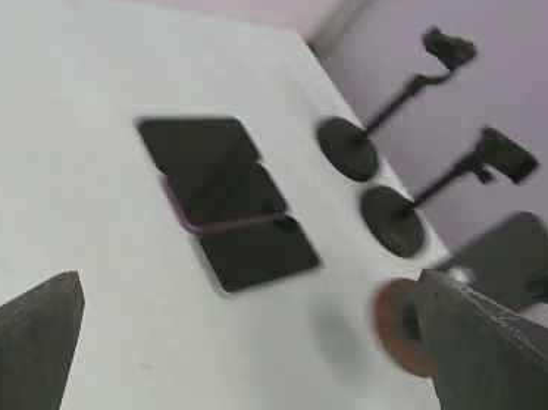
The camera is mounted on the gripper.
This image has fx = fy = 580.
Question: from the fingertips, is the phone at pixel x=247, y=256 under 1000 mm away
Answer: yes

